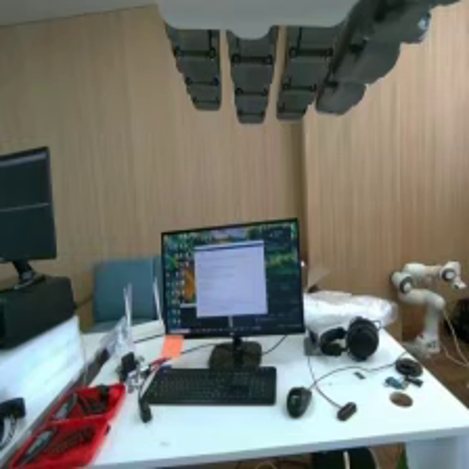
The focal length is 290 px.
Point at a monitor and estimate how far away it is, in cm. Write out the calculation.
Pixel: (237, 281)
Endpoints: (163, 298), (301, 290)
Size in the image = √((301 − 163)² + (298 − 290)²) = 138 px
True size ≈ 54.2 cm
Depth = focal length × true size ÷ size in the image = 290 × 54.2 ÷ 138 = 113.9 cm
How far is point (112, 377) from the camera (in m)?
1.10
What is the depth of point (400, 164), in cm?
265.9
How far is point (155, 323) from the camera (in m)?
1.51
